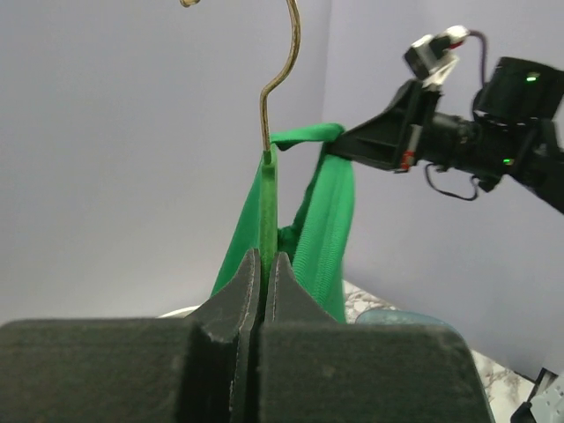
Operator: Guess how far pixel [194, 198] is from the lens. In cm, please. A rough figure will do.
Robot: 88 cm.
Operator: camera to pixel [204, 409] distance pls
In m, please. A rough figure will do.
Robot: 0.05 m.
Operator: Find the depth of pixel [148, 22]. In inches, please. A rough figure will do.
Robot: 27 in.
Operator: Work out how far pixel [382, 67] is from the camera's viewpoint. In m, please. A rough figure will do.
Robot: 0.92 m.
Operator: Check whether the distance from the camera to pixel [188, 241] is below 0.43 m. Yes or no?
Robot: No.
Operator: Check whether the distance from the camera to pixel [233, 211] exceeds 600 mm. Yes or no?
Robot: Yes.
